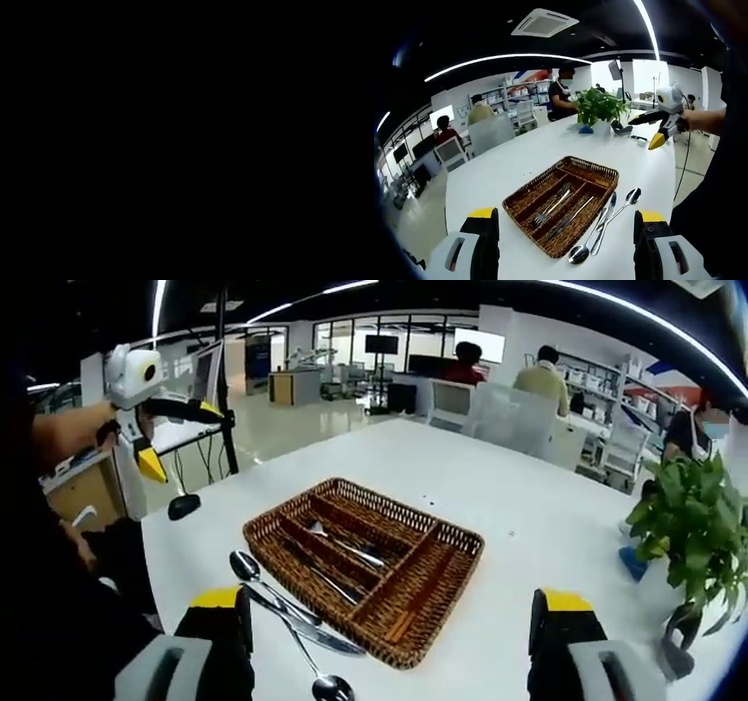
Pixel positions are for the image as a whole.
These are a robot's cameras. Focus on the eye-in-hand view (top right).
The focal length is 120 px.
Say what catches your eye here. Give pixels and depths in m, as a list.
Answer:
- brown wicker cutlery tray (607, 170): 0.448 m
- potted green plant (599, 108): 0.708 m
- knife (571, 217): 0.325 m

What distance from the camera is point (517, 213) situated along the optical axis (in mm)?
305

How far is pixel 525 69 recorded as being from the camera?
3.83m

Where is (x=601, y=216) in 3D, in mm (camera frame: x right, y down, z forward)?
(101, 195, 322)

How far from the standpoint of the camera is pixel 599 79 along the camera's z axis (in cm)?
452.3

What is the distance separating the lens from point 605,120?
0.79 m

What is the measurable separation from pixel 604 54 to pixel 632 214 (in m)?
5.14

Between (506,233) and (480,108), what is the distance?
1936 millimetres

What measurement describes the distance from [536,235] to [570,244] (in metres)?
0.09

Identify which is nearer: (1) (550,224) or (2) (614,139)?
(1) (550,224)

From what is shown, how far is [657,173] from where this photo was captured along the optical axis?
42.8cm

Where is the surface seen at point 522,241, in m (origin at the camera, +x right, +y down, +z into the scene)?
(-0.129, 0.257, 0.263)

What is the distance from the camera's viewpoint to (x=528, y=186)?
419 millimetres

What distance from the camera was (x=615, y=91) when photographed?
14.031 feet

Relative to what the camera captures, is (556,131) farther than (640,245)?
Yes

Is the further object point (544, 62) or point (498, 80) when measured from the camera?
point (544, 62)

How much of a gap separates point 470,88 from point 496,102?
1.19 meters

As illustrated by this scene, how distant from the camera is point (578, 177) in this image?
419 millimetres
